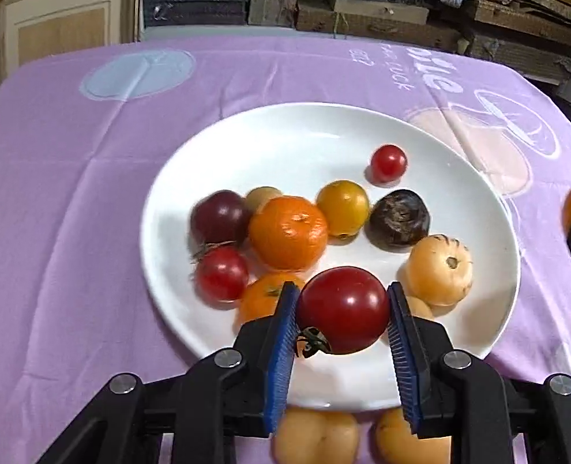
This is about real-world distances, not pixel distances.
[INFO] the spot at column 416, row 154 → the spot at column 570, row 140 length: 33.9 cm.
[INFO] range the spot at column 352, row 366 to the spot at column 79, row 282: 19.1 cm.
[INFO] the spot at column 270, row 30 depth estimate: 111.5 cm.
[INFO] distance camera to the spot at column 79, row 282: 22.3 cm.
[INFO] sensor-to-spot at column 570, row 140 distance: 39.9 cm.
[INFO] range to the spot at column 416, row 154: 29.2 cm.
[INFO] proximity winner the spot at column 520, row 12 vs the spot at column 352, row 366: The spot at column 352, row 366.
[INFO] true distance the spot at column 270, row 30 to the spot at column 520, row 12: 93.3 cm.
